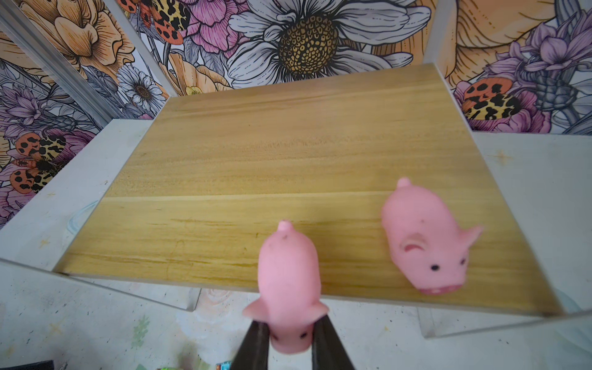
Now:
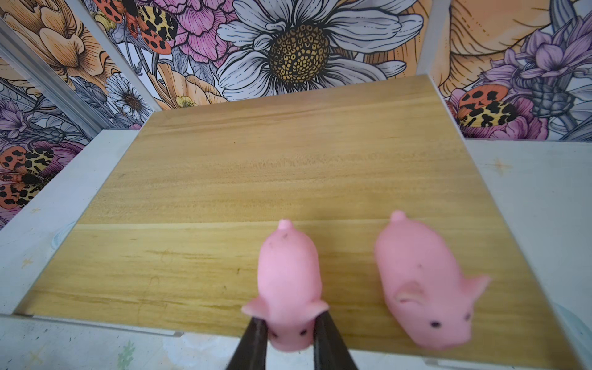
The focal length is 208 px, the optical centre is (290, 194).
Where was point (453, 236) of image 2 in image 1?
[453, 205]
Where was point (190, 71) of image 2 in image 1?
[200, 61]
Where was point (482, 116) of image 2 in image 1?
[486, 108]
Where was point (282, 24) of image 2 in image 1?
[293, 15]
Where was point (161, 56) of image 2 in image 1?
[173, 46]
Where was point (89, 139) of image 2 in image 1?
[99, 128]
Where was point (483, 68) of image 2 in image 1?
[488, 61]
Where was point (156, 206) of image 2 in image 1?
[178, 181]
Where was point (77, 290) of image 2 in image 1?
[109, 253]
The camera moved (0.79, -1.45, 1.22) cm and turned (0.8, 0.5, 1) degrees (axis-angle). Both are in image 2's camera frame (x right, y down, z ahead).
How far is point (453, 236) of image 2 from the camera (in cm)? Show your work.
In image 1: (453, 205)
Lens distortion: small
Corrected for the turn = (453, 205) rotated by (-0.8, -0.5, -1) degrees = (450, 205)
Disparity in y = 205 - 236 = -31 px
Pixels from centre = 205 - 194 = 11 px
Depth = (focal length · move down - pixels from centre · move ahead) / disparity = (208 · (-1.45) - 11 · 1.22) / (-31) = (-301.6 - 13.42) / (-31) = -315.02 / (-31) = 10.2 cm
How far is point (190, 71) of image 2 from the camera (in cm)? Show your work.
In image 1: (200, 61)
Lens distortion: small, but non-square pixels can throw off triangulation
Estimated depth ≈ 40.9 cm
